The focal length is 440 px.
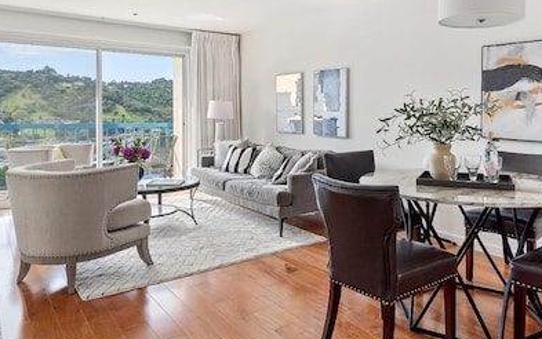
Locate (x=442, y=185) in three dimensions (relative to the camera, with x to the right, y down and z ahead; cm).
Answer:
(96, 9, 243)

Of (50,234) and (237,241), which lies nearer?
(50,234)

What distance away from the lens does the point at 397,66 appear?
4436 millimetres

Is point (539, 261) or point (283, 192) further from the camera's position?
point (283, 192)

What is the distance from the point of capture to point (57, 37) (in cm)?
591

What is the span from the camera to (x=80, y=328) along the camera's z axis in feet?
8.87

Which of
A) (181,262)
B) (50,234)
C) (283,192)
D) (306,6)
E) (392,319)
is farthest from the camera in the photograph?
(306,6)

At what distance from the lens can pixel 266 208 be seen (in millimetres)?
4621

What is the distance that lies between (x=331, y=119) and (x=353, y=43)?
956mm

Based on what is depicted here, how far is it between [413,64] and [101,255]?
328cm

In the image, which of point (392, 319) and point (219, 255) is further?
point (219, 255)

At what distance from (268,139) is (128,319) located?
4.21 meters

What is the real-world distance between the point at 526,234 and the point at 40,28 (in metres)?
6.00

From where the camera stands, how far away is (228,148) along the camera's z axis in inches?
247

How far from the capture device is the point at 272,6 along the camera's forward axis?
5.22 meters

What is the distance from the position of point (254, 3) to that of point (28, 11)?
2972 millimetres

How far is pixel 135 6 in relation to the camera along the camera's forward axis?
17.4ft

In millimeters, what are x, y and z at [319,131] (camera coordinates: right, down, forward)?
(628, -496, 5582)

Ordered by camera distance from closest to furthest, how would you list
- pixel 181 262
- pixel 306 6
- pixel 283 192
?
pixel 181 262, pixel 283 192, pixel 306 6

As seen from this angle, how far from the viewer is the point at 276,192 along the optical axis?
4.46 m

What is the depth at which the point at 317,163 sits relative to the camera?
466 cm

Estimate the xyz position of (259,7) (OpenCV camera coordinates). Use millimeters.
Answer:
(-133, -2017, 5286)

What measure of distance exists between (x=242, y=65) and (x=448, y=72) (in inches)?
156
